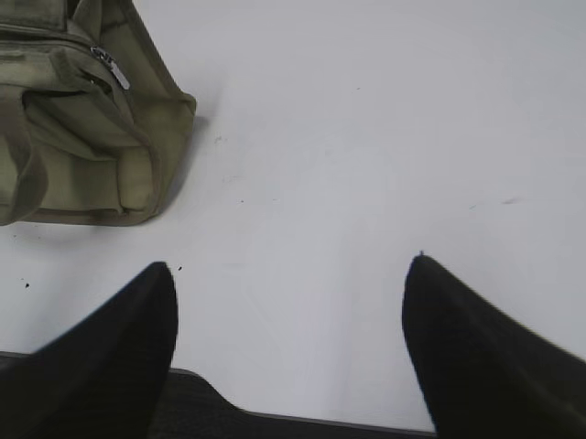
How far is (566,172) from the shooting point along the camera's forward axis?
0.379 meters

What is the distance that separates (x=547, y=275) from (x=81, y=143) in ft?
1.193

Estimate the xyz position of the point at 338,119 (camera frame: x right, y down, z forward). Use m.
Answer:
(0.043, -0.084, 0.451)

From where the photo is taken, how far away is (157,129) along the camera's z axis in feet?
1.314

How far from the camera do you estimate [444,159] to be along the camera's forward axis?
0.403 m

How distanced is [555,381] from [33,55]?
309 mm

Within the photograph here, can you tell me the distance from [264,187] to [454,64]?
0.798ft

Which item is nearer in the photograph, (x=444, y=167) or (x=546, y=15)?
(x=444, y=167)

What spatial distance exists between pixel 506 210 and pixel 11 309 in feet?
1.357

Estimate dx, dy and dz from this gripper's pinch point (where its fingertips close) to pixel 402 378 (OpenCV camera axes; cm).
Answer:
(7.3, 9.2, 18.0)

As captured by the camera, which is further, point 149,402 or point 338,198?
point 338,198

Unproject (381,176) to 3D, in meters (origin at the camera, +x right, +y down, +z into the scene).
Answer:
(0.077, -0.023, 0.401)

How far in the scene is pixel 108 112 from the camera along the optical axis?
0.322 meters

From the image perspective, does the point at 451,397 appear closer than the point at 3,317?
Yes

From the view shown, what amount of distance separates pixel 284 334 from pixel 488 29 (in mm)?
399

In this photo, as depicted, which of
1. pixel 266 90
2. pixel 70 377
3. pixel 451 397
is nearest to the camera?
pixel 70 377

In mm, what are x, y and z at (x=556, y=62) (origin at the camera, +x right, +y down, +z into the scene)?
(262, -141, 455)

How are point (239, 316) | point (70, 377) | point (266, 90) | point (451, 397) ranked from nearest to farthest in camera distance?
point (70, 377) < point (451, 397) < point (239, 316) < point (266, 90)

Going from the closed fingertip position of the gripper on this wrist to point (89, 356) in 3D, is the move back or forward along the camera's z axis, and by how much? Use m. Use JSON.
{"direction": "back", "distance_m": 0.044}

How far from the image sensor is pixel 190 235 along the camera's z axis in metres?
0.392

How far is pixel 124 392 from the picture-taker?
88 mm

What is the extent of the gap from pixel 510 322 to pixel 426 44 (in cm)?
46.9

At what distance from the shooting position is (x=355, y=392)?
0.300 meters

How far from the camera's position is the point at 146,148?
37.4 centimetres

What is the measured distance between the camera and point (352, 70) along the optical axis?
49.0 cm

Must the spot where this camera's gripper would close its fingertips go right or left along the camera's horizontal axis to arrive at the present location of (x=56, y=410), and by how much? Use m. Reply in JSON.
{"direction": "left", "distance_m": 0.032}

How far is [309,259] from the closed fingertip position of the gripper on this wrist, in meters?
0.243
